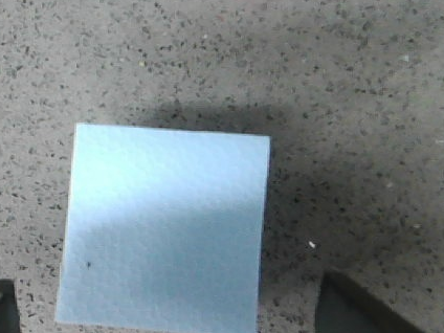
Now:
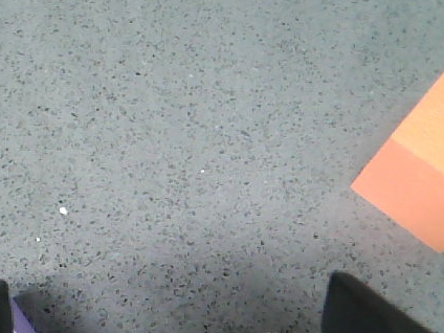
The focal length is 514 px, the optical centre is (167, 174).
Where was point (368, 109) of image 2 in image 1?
out of view
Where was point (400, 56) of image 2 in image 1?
out of view
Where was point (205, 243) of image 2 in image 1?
out of view
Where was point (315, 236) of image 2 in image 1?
out of view
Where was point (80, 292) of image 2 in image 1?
out of view
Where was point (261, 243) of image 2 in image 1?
out of view
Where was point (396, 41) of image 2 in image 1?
out of view
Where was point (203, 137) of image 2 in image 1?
out of view
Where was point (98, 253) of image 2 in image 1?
out of view
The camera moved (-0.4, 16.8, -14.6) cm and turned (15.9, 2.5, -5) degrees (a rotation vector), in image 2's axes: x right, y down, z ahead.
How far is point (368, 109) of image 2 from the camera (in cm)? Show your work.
Same point in image 1: out of view, so can't triangulate
Depth by eye ≈ 32.4 cm
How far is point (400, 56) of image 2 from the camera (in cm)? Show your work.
Same point in image 1: out of view, so can't triangulate
Depth by eye ≈ 34.1 cm
